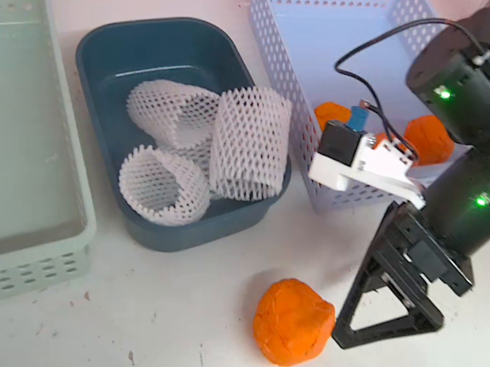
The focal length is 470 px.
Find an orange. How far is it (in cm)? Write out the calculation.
Position in the image: (294, 316)
Edges: (259, 305), (325, 345)
Apparent span = sqrt((325 - 259)^2 + (345 - 305)^2) = 77 px
Actual span: about 6.4 cm
Depth = focal length * actual span / apparent span = 470 * 6.4 / 77 = 39.1 cm
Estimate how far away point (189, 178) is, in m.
0.40
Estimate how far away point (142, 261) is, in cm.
43.2
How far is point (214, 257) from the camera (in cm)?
45.4
